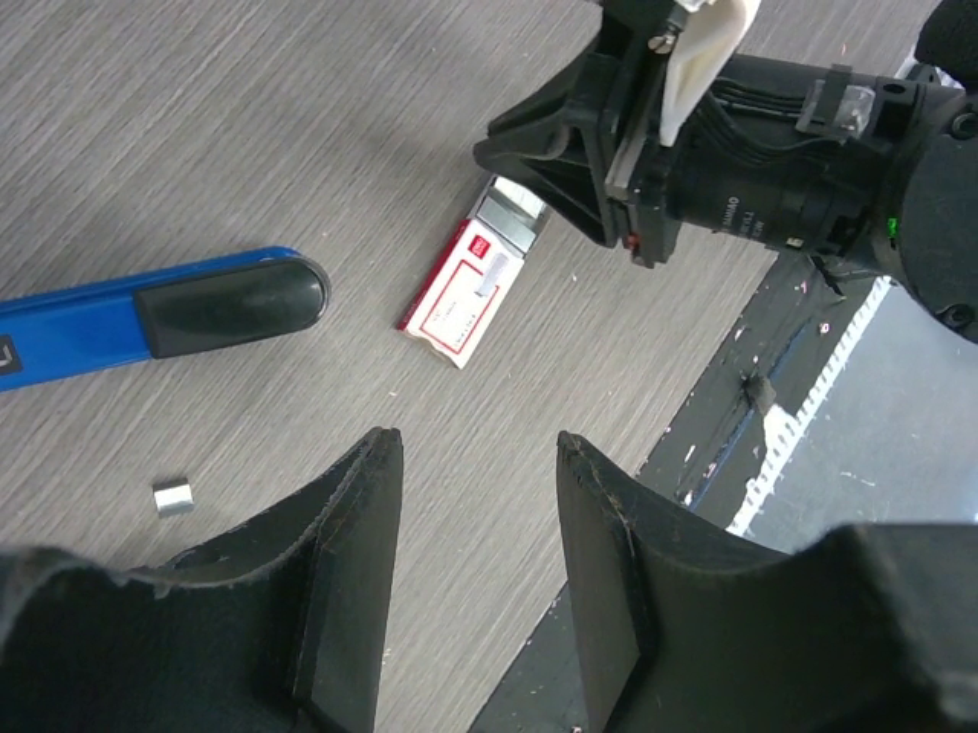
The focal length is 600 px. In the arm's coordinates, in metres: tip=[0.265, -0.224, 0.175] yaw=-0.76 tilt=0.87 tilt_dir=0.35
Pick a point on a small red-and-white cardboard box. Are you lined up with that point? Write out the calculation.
Small red-and-white cardboard box: at (469, 281)
Going straight down, the gripper lands at: (326, 371)
Gap right in the image ≈ 0.070 m
Gap up in the image ≈ 0.043 m
Image right, in the arm's axes = (cos(yaw), sin(yaw)) = (cos(-0.76), sin(-0.76)) = (0.725, -0.689)
Image up, in the arm's axes = (-sin(yaw), cos(yaw)) = (0.689, 0.725)
Move = gap right · image right + gap up · image up = 0.070 · (0.725, -0.689) + 0.043 · (0.689, 0.725) = (0.080, -0.017) m
Goal = tip + move = (0.265, -0.224) + (0.080, -0.017) = (0.345, -0.241) m
Distance to move = √(0.080² + (-0.017)²) = 0.082 m
Lined up (within 0.02 m)? 0.082 ≥ 0.02, so no
